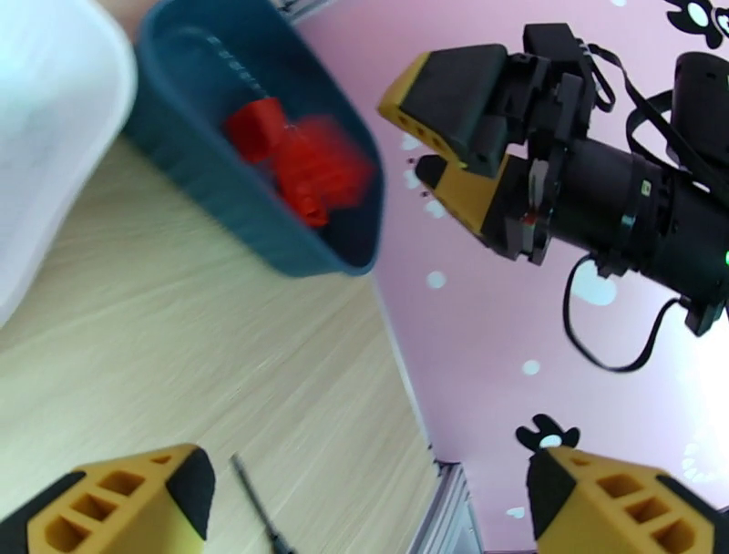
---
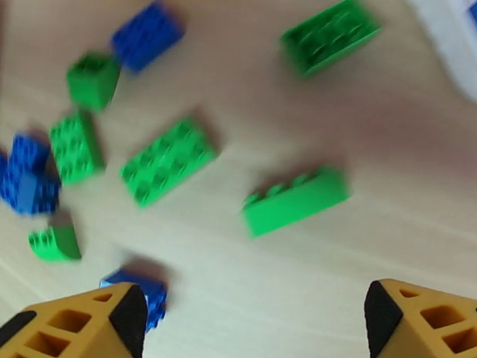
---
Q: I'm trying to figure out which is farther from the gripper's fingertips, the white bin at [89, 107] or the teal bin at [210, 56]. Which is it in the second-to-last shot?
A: teal bin
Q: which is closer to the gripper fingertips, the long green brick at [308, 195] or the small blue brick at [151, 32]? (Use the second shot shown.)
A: long green brick
